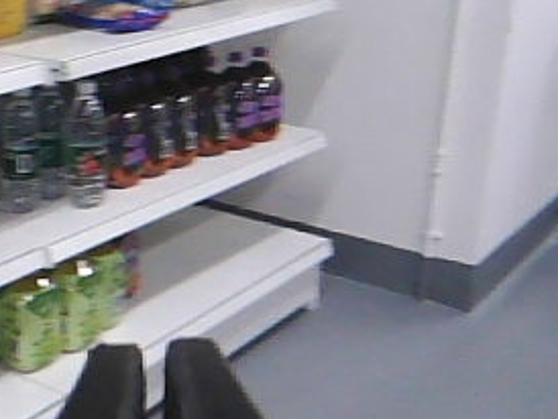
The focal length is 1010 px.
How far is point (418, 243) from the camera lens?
2.410 metres

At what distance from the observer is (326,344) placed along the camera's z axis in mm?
2177

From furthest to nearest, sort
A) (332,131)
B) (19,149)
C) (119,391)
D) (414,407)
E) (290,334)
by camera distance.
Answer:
(332,131)
(290,334)
(414,407)
(19,149)
(119,391)

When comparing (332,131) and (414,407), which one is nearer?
(414,407)

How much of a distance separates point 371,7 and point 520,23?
31.7 cm

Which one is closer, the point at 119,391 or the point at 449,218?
the point at 119,391

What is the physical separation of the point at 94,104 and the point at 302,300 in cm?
78.1

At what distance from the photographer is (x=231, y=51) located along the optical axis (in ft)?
7.653

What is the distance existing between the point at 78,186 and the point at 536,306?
1.221 metres

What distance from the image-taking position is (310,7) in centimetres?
211.8

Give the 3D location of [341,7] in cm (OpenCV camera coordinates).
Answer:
(14.1, -46.8, 234.6)

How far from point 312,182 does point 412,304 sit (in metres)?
0.379

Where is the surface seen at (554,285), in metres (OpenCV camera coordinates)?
(0.653, 0.182, 2.558)

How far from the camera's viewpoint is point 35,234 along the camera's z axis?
5.215 ft

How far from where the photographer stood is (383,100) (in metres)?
2.355

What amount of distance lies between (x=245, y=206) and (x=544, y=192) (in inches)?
30.39

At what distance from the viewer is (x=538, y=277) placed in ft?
8.545

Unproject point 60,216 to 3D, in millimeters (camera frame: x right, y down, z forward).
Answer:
(-368, 13, 1670)

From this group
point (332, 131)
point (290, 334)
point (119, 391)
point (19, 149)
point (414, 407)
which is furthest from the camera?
point (332, 131)

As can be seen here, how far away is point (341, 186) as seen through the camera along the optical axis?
247.2cm

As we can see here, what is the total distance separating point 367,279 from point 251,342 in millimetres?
465

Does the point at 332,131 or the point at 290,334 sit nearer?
the point at 290,334

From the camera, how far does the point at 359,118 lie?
7.864 ft
